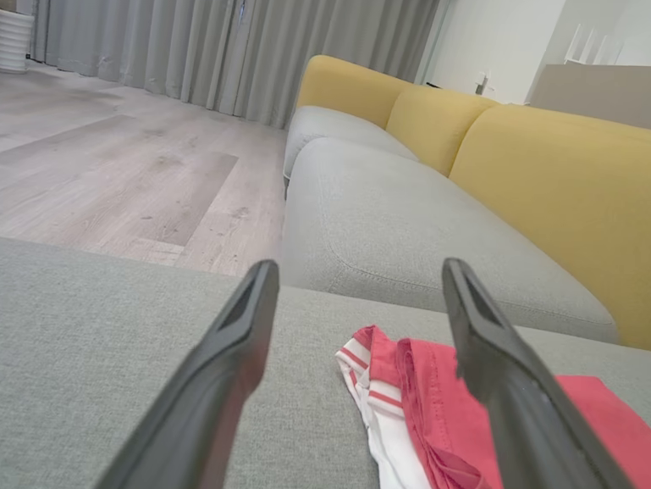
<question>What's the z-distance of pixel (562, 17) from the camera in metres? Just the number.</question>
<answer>1.62</answer>
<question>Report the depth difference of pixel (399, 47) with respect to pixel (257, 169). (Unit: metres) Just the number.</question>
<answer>1.20</answer>
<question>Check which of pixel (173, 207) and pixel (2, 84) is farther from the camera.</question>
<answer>pixel (2, 84)</answer>
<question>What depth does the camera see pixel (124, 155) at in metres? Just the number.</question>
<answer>1.79</answer>
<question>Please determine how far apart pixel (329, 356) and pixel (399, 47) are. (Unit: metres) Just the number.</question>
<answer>3.57</answer>
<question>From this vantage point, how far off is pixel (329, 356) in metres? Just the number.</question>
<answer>0.31</answer>
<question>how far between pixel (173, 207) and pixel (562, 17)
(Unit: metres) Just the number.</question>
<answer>1.72</answer>
